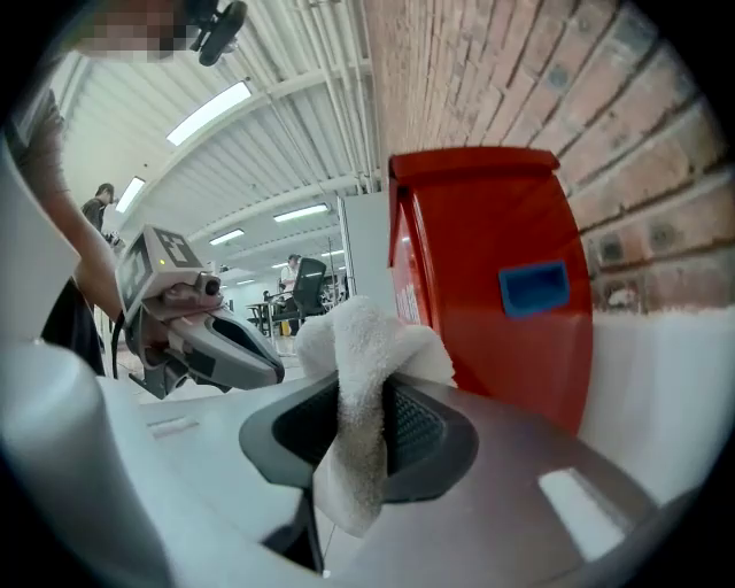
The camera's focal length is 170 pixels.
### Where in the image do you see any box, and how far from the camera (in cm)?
<481, 287>, 11.3 cm

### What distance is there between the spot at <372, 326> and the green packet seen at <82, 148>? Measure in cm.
No green packet in view

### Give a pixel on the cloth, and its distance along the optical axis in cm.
<362, 378>, 8.2 cm

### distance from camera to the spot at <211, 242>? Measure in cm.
357.0 cm

